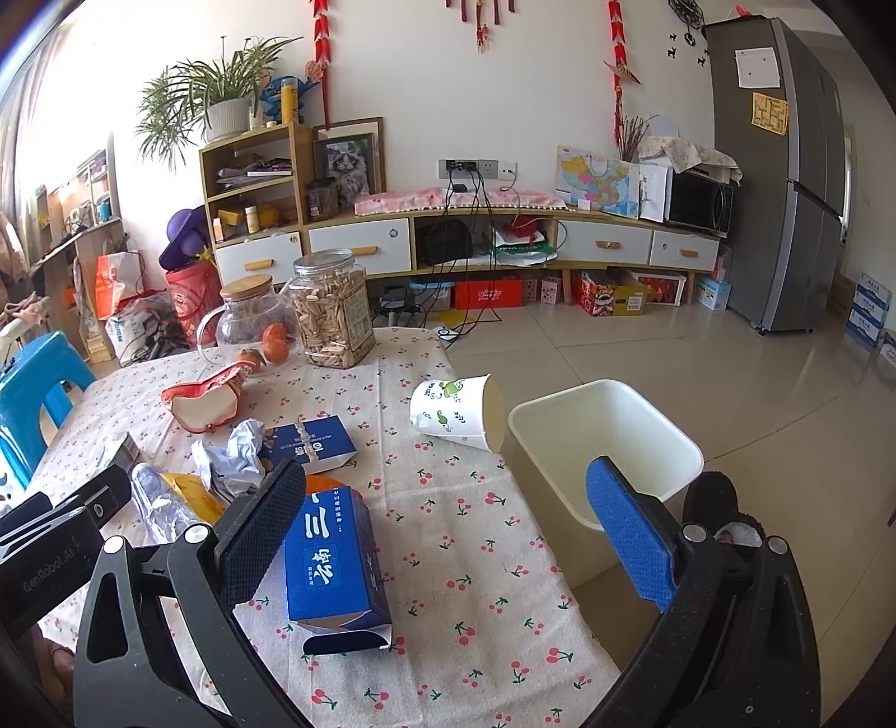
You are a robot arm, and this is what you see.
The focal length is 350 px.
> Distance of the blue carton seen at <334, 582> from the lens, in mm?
About 177 mm
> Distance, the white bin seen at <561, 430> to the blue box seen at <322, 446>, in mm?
About 359 mm
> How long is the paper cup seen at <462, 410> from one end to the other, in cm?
About 9.1 cm
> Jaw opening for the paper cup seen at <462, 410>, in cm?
About 5.9 cm
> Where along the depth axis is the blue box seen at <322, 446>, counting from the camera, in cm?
About 31.0 cm
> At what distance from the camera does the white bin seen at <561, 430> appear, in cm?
About 51.1 cm
